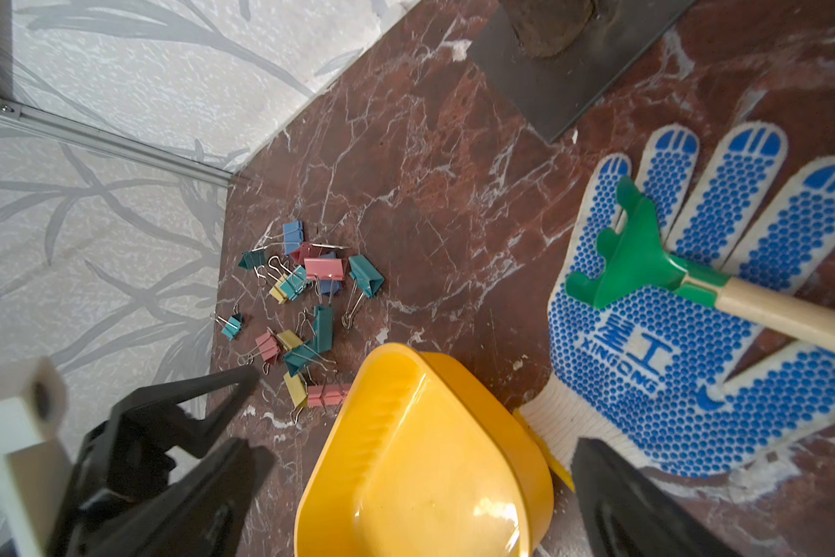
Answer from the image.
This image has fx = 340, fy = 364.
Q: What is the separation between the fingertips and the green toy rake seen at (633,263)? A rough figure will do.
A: 18 cm
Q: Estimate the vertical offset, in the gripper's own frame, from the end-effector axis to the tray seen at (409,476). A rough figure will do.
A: down 22 cm
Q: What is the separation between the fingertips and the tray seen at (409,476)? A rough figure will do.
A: 26 cm
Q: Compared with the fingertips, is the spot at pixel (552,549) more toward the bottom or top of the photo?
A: bottom
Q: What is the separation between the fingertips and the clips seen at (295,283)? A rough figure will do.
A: 43 cm
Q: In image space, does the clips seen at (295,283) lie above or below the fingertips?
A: above
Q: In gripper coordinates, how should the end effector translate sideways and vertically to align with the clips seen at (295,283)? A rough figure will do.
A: left 17 cm and down 16 cm
